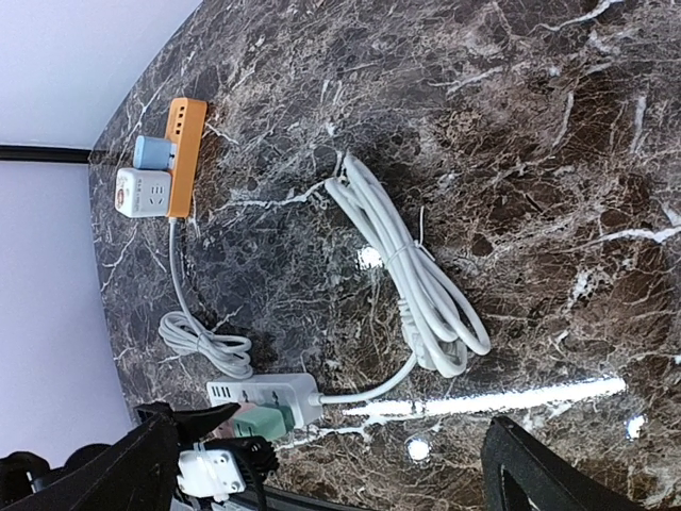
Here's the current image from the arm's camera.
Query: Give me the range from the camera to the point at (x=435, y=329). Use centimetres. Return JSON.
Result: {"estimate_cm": 22.9}
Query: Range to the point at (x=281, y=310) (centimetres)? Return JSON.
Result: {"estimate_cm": 37.1}
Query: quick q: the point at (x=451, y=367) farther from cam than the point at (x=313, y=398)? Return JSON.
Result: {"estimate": false}
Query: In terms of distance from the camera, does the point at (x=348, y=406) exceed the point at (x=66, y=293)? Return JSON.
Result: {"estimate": false}
